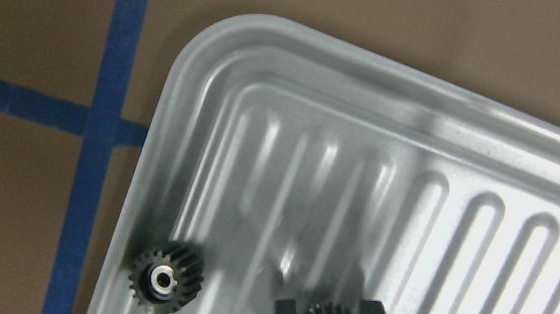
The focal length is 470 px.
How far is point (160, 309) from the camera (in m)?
0.15
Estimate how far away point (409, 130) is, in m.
0.15
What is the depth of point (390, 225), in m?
0.16
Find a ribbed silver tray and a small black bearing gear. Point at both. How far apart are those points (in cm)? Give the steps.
Ribbed silver tray: pixel (329, 172), depth ≈ 15.5 cm
Small black bearing gear: pixel (166, 278), depth ≈ 15.2 cm
Offset across the image ≈ 6.3 cm
Depth offset = 15.5 - 15.2 = 0.3 cm
Total distance = sqrt(offset across the image^2 + depth offset^2) = sqrt(6.3^2 + 0.3^2) = 6.3 cm
